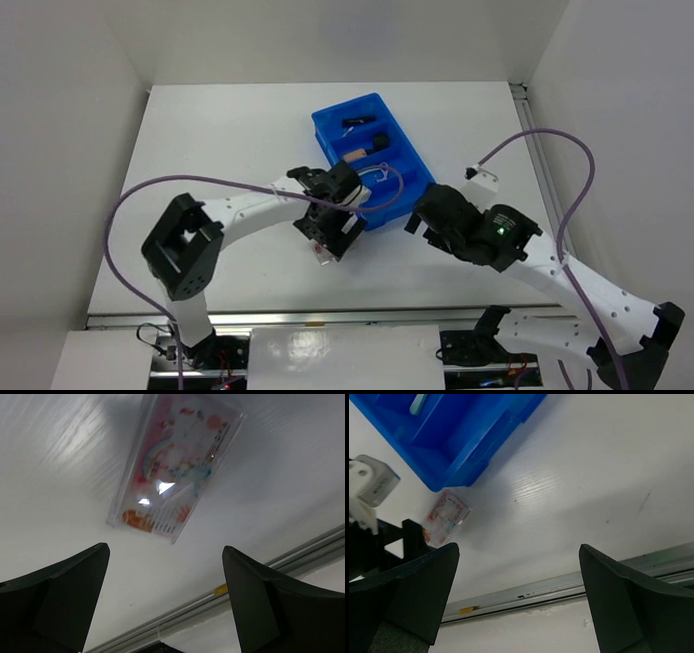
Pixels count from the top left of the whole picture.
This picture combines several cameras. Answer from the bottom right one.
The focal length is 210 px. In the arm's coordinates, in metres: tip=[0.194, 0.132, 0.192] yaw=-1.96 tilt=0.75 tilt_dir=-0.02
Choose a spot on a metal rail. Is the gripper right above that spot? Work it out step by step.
Metal rail: at (564, 582)
Going straight down, the gripper lands at: (562, 514)
Gap right in the picture ~ 0.007 m
Gap up in the picture ~ -0.110 m
Picture right, in the arm's axes = (cos(yaw), sin(yaw)) = (cos(-1.96), sin(-1.96)) = (-0.379, -0.925)
Picture up, in the arm's axes = (-sin(yaw), cos(yaw)) = (0.925, -0.379)
Move = gap right * picture right + gap up * picture up = 0.007 * (-0.379, -0.925) + (-0.110) * (0.925, -0.379) = (-0.104, 0.035) m
New position = tip + move = (0.194, 0.132) + (-0.104, 0.035) = (0.090, 0.167) m
Length of the move = sqrt((-0.104)**2 + 0.035**2) = 0.110 m
Lined up (within 0.02 m)? 0.110 >= 0.02, so no
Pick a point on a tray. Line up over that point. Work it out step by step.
Tray: at (473, 437)
Going straight down, the gripper lands at: (562, 514)
Gap right in the picture ~ -0.093 m
Gap up in the picture ~ 0.099 m
Picture right, in the arm's axes = (cos(yaw), sin(yaw)) = (cos(-1.96), sin(-1.96)) = (-0.379, -0.925)
Picture up, in the arm's axes = (-sin(yaw), cos(yaw)) = (0.925, -0.379)
Move = gap right * picture right + gap up * picture up = -0.093 * (-0.379, -0.925) + 0.099 * (0.925, -0.379) = (0.127, 0.049) m
New position = tip + move = (0.194, 0.132) + (0.127, 0.049) = (0.321, 0.181) m
Length of the move = sqrt(0.127**2 + 0.049**2) = 0.136 m
Lined up to begin with (within 0.02 m)? 0.136 >= 0.02, so no
